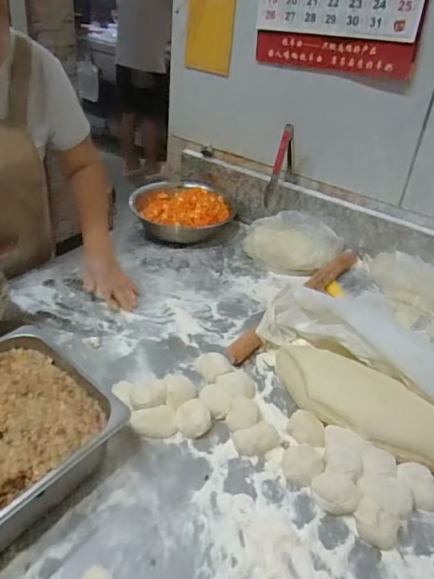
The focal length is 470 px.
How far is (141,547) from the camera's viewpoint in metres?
0.609

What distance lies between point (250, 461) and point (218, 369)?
16.9cm

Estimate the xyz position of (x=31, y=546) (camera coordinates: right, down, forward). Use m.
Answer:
(-0.227, 0.311, 0.600)

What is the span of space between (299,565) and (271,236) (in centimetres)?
73.3

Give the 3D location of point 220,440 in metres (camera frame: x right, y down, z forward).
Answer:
(0.005, 0.227, 0.734)

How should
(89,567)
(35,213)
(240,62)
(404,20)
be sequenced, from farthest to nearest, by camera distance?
1. (240,62)
2. (35,213)
3. (404,20)
4. (89,567)

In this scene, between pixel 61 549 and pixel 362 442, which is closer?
pixel 61 549

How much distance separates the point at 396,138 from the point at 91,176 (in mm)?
678

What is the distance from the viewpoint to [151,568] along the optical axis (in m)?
0.593

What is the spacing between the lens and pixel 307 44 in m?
0.972

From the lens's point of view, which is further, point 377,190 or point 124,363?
point 377,190

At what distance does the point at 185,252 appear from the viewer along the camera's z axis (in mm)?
1143

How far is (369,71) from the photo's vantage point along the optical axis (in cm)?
92.0

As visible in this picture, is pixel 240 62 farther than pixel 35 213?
Yes

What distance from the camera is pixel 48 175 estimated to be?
3.134 feet

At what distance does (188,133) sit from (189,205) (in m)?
0.237

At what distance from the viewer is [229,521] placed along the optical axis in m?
0.618

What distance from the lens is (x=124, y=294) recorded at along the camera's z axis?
971 millimetres

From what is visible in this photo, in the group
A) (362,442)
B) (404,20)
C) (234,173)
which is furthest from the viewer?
(234,173)

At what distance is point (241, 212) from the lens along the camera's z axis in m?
1.250

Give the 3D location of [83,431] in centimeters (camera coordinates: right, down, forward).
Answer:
(-18.2, 19.0, 65.3)

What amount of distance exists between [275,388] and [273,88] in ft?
2.258

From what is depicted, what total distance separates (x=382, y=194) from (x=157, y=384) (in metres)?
0.672
